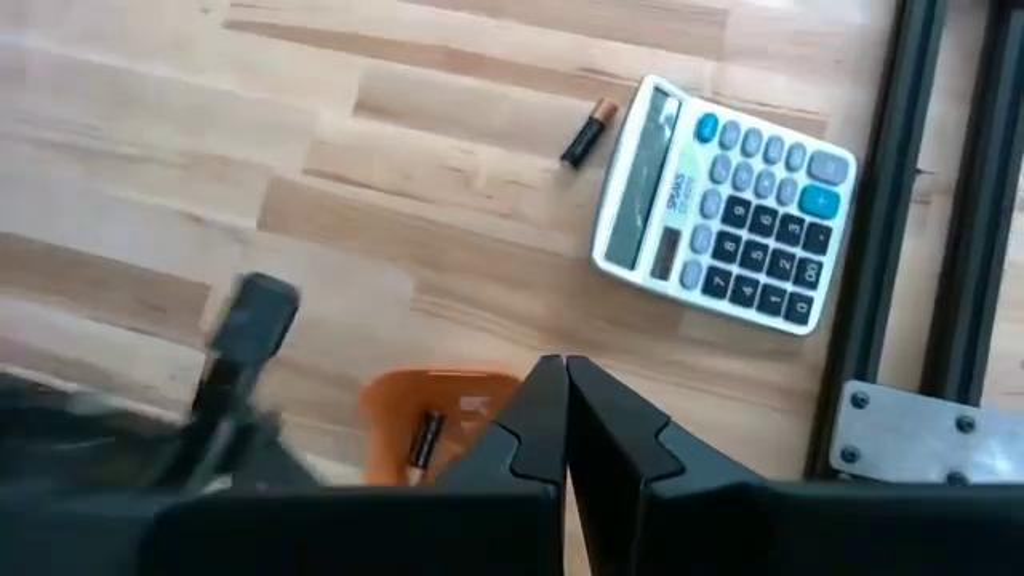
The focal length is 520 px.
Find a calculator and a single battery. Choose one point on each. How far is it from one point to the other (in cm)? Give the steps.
Calculator: at (728, 223), depth ≈ 30.3 cm
Single battery: at (588, 132), depth ≈ 32.8 cm
Offset across the image ≈ 10.0 cm
Depth offset = 32.8 − 30.3 = 2.5 cm
Distance = √(offset across the image² + depth offset²) = √(10.0² + 2.5²) = 10.3 cm
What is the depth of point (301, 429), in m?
0.334
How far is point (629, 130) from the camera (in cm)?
28.9
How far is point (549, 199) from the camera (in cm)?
33.7
